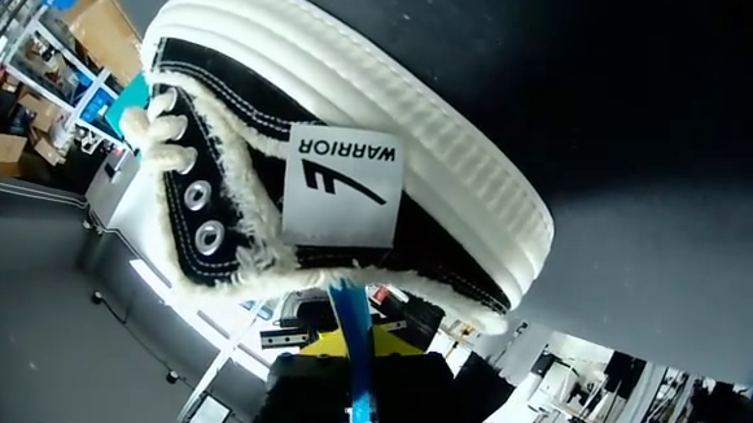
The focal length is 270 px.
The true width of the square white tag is 3.6 centimetres.
